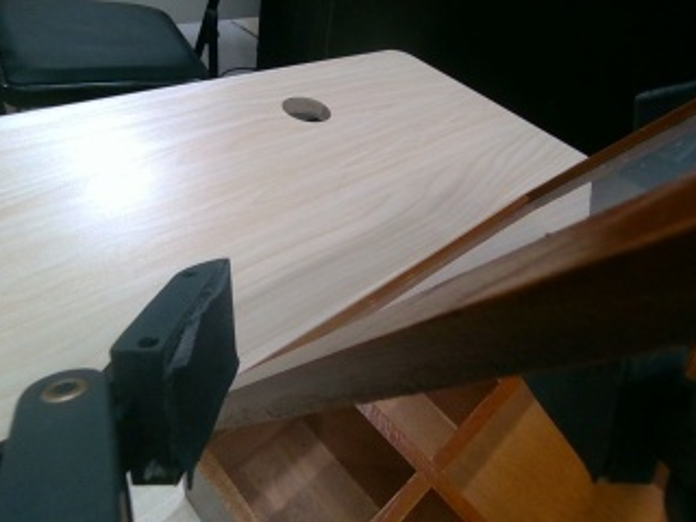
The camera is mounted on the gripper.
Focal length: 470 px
**Question:** How far away from the viewer does the spot at (283, 481) sit?
**Answer:** 21.7 cm or so.

**Question:** From where the camera sits, does the spot at (281, 442) lie nearer than the spot at (138, 264)? Return a boolean.
**Answer:** true

**Question:** What's the depth of the spot at (312, 255) in this frame?
**Answer:** Estimated at 32.6 cm.

